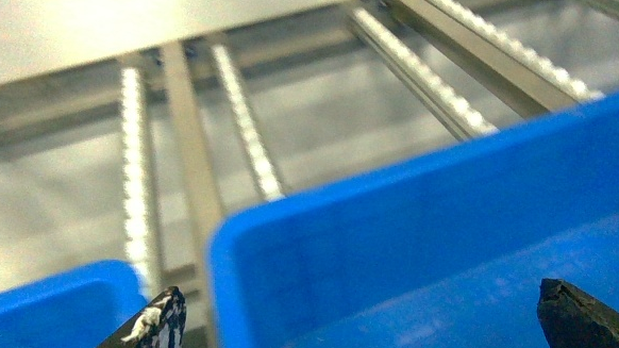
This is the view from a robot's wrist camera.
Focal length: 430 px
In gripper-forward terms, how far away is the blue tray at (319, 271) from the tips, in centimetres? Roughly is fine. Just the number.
17
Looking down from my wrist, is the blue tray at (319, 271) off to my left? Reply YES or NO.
YES
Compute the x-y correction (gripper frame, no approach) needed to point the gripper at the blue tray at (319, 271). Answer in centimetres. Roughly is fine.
left: 1, then down: 13
